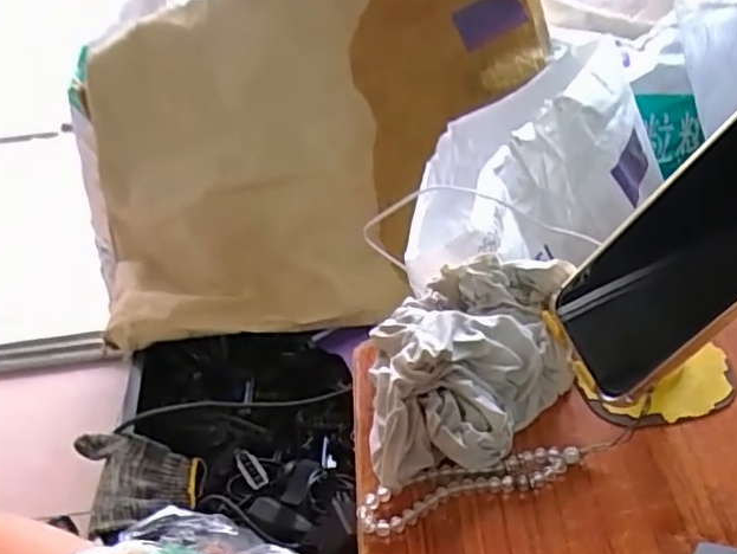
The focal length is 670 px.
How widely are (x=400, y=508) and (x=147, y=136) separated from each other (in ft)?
2.465

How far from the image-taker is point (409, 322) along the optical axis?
0.369 meters

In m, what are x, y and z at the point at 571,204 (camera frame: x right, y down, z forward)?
(0.214, -0.075, 0.688)

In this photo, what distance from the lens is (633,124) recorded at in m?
0.767

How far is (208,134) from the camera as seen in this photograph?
3.000ft

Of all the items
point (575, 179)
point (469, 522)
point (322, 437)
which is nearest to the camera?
point (469, 522)

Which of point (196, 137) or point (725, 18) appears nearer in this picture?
point (725, 18)

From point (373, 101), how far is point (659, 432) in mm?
666

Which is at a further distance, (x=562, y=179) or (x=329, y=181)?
(x=329, y=181)

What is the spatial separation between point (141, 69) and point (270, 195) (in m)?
0.233

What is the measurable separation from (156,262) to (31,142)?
1497mm

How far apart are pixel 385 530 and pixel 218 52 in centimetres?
72.7

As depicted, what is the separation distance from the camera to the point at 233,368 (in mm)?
926

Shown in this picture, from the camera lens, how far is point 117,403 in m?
1.294

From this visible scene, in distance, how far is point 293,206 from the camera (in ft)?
2.947

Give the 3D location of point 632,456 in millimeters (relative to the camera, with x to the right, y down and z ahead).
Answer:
(139, 94, 326)

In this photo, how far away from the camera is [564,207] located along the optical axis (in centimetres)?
68.7

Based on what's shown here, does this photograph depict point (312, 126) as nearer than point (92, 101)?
Yes

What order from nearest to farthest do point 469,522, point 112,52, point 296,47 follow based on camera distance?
point 469,522 → point 296,47 → point 112,52

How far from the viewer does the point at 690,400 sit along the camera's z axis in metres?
0.344

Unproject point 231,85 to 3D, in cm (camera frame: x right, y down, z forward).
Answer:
(-16.1, -22.9, 89.8)

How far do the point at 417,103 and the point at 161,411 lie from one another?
501 mm

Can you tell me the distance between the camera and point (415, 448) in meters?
0.323
